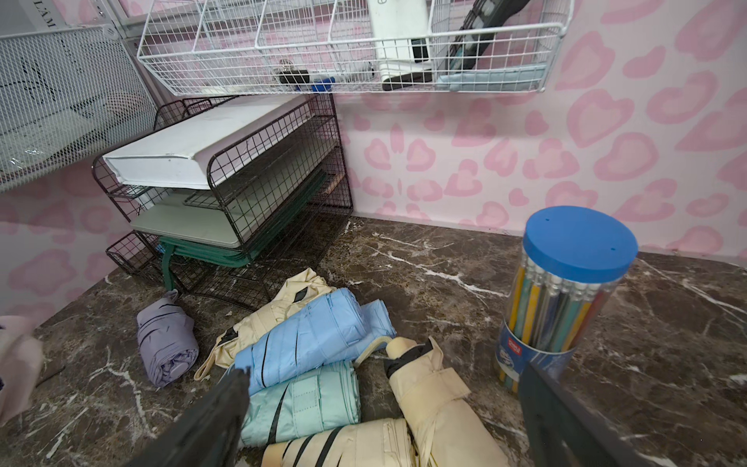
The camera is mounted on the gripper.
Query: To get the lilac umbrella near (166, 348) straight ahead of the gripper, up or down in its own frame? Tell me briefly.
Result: Move down.
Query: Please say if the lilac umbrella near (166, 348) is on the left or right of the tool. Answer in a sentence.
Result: Relative to the end effector, the lilac umbrella near (166, 348) falls on the left.
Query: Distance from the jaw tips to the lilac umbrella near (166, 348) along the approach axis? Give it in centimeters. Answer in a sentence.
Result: The lilac umbrella near (166, 348) lies ahead of the gripper tips, along the gripper axis, by 20.0 centimeters.
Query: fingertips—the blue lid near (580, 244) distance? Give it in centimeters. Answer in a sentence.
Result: Distance from the claw tips to the blue lid near (580, 244) is estimated at 18.0 centimeters.
